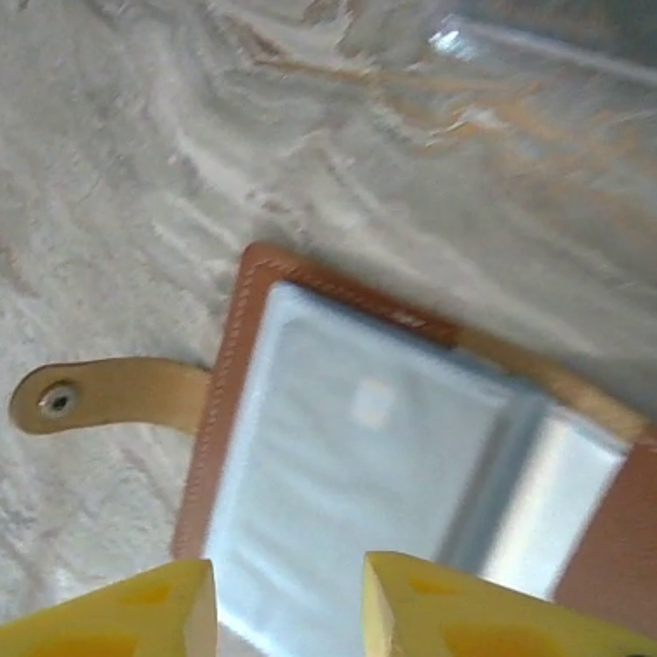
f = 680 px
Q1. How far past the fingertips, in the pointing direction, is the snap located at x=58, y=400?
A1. 3.2 in

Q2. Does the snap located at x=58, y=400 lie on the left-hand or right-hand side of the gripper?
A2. left

